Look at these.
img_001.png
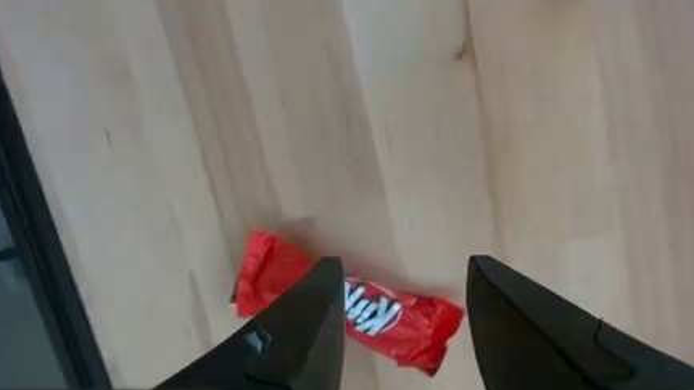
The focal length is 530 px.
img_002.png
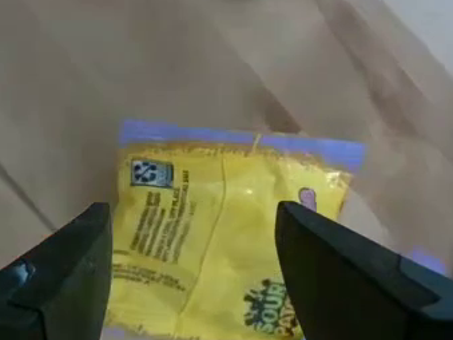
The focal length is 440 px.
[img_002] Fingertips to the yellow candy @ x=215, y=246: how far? 1.0 in away.
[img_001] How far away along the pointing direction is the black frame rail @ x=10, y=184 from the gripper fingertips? The black frame rail @ x=10, y=184: 4.4 in.
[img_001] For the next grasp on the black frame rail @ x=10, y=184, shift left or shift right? Left!
